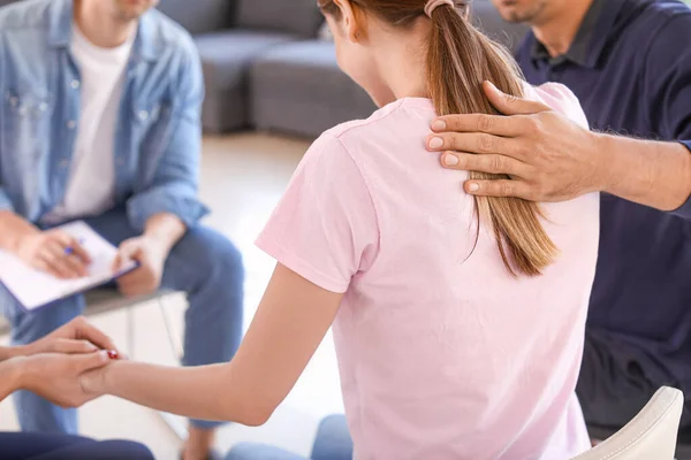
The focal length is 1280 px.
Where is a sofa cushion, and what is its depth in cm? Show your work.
Location: (304, 90)
Endpoints: (251, 81), (373, 102)
Size in pixels = sqrt((373 - 251)^2 + (102 - 81)^2) = 124 px
Real size ≈ 44.0 cm
Depth = focal length * real size / size in pixels = 1280 * 44.0 / 124 = 454.2 cm
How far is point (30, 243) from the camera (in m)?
2.42
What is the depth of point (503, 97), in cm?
170.4
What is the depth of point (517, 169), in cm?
170.4
